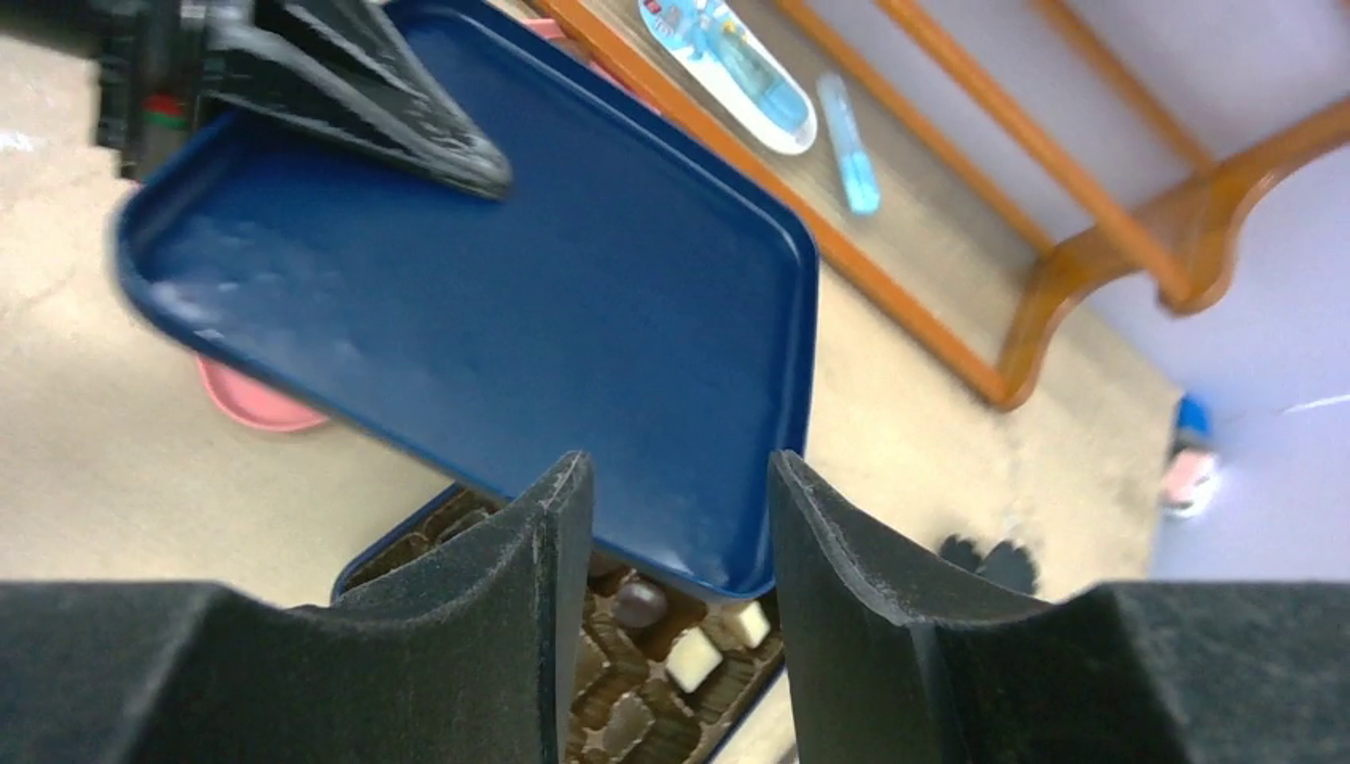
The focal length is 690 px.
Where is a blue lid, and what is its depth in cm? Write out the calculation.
Location: (559, 319)
Edges: (221, 119), (807, 406)
Apparent span = sqrt((807 - 221)**2 + (406 - 119)**2) = 653 px
True span ~ 19.1 cm
Depth = focal length * true span / apparent span = 690 * 19.1 / 653 = 20.2 cm
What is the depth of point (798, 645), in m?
0.108
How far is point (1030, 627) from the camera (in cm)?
4.2
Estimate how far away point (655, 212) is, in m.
0.264
